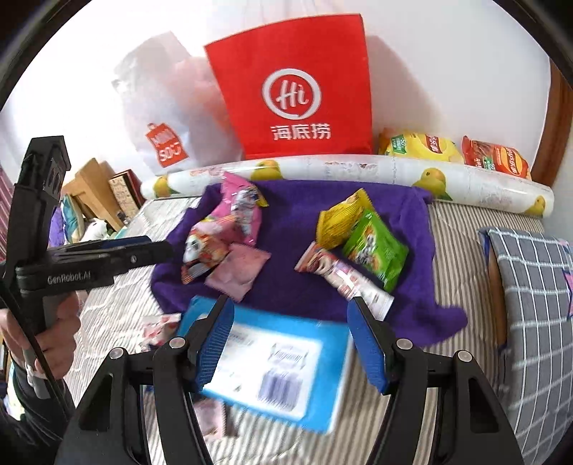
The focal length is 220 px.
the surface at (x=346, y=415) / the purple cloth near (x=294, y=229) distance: 239 mm
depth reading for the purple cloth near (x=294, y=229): 303 mm
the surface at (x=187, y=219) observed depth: 314 mm
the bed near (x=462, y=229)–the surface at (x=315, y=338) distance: 270 mm
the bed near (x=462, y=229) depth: 252 mm
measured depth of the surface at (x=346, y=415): 155 mm
